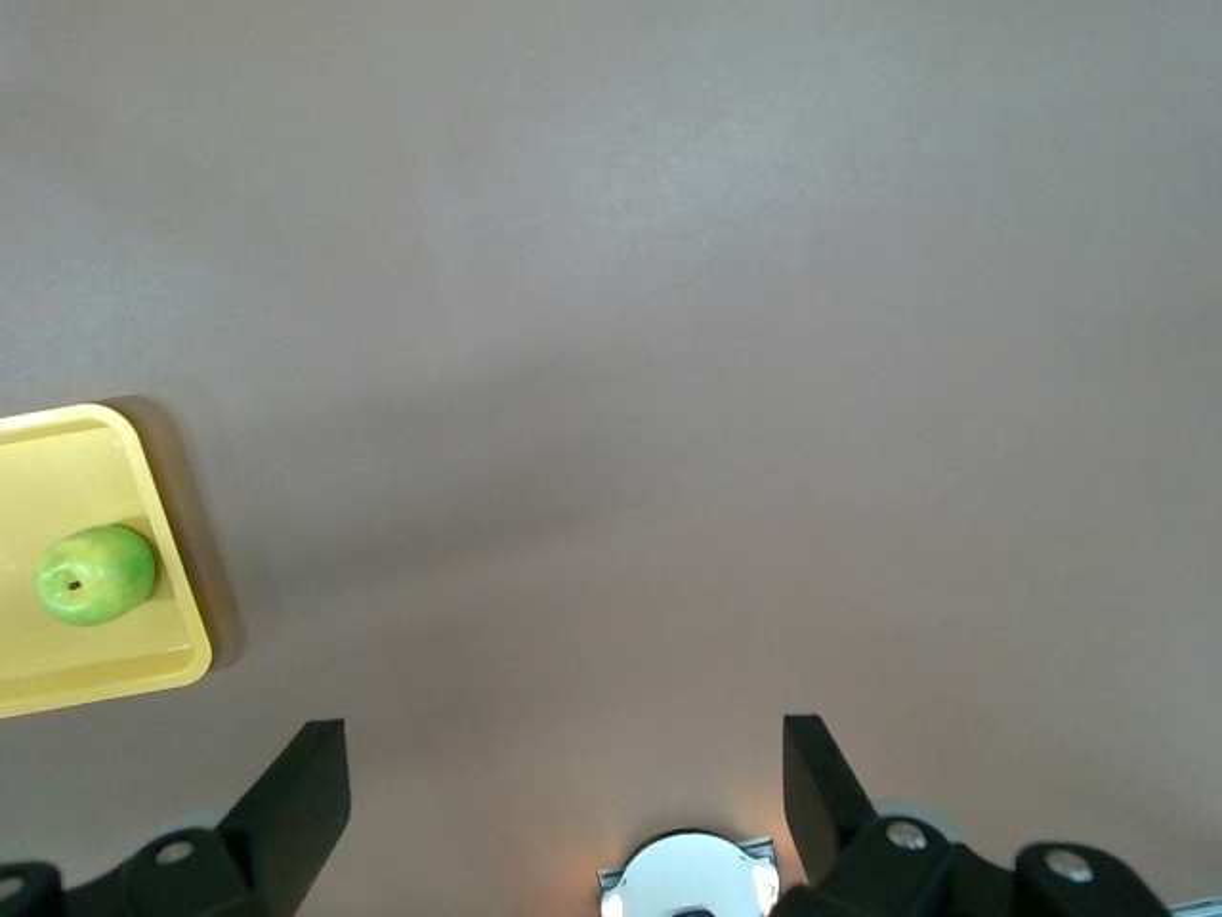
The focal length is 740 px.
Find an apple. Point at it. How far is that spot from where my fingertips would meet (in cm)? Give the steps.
Where the fingertips would meet: pixel (566, 730), depth: about 16.4 cm
Apple: pixel (96, 574), depth: about 59.9 cm
Ahead = object depth - fingertip depth = 59.9 - 16.4 = 43.5 cm
Right of the fingertips: about -41.4 cm
Down from the fingertips: about 3.2 cm
Straight-line distance = sqrt(ahead^2 + right^2 + down^2) = sqrt(43.5^2 + (-41.4)^2 + 3.2^2) = 60.1 cm
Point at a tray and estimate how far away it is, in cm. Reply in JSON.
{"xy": [86, 669], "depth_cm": 68.8}
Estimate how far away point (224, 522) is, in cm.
66.1
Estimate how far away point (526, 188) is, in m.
0.595
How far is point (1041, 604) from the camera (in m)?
0.708
